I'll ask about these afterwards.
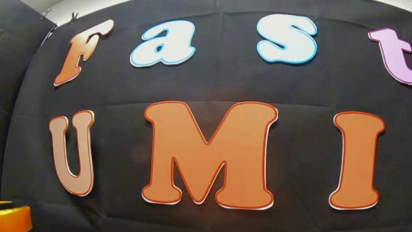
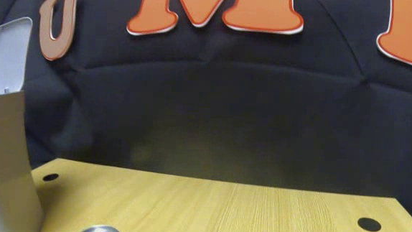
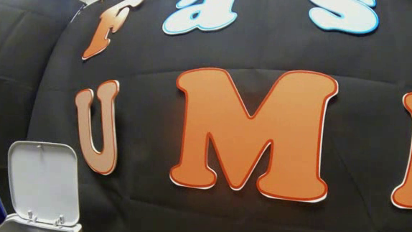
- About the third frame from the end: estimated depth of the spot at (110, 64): 77.3 centimeters
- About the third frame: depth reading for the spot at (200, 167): 50.1 centimeters
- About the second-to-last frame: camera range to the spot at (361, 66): 36.0 centimeters
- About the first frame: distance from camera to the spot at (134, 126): 65.7 centimeters
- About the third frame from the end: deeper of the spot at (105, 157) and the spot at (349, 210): The spot at (105, 157)
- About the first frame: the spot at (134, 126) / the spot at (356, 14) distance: 86.4 centimeters
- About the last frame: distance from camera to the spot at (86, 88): 77.5 centimeters
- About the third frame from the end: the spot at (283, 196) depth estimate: 50.9 centimeters
